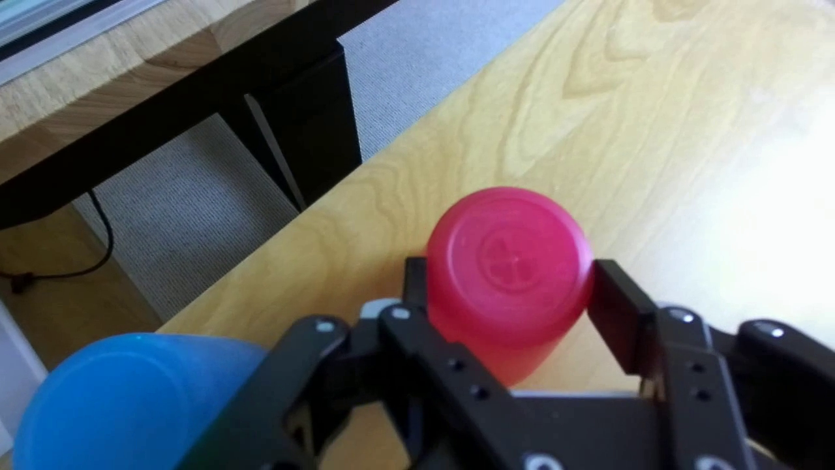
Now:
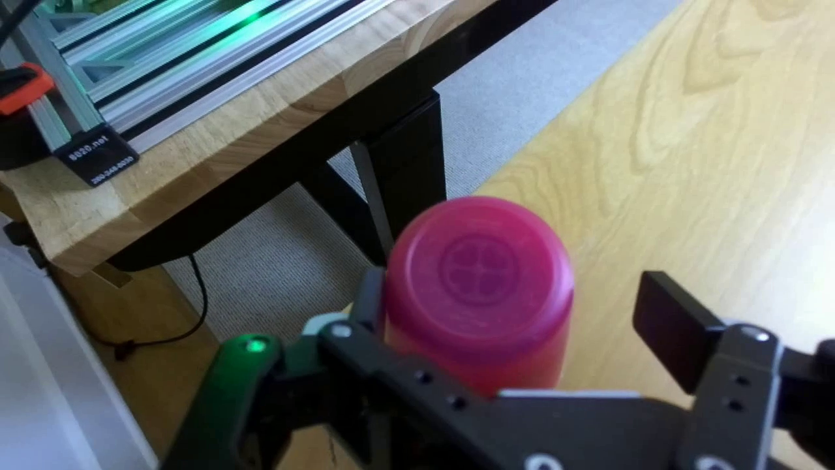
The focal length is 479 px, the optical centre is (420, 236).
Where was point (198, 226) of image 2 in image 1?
[46, 190]
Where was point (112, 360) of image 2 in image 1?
[9, 292]
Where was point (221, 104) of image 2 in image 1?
[61, 53]
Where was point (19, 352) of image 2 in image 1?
out of view
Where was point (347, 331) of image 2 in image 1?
on the gripper
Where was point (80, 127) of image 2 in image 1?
out of view
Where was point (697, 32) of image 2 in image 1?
[589, 26]
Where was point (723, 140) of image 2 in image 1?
[591, 154]
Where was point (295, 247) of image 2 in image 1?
[214, 181]
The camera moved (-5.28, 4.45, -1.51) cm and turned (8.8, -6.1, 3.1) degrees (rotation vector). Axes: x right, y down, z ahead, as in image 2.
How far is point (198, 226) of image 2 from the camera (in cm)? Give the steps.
In image 1: (46, 190)
Lens distortion: small
Without the rotation = (46, 190) rotated by (-8.8, 6.1, -3.1) degrees = (122, 282)
Shift in x = 122 - 198 = -76 px
Pixels from centre = 122 - 420 = -298 px
Depth = (focal length × move right - pixels from centre × move ahead) / shift = (479 × (-5.28) - (-298) × (-1.51)) / (-76) = (-2529.12 - 449.98) / (-76) = -2979.1 / (-76) = 39.2 cm
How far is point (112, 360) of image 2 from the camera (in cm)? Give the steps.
In image 1: (9, 292)
Lens distortion: small
Without the rotation = (9, 292) rotated by (-8.8, 6.1, -3.1) degrees = (84, 381)
Shift in x = 84 - 112 = -28 px
Pixels from centre = 84 - 420 = -336 px
Depth = (focal length × move right - pixels from centre × move ahead) / shift = (479 × (-5.28) - (-336) × (-1.51)) / (-28) = (-2529.12 - 507.36) / (-28) = -3036.48 / (-28) = 108.4 cm
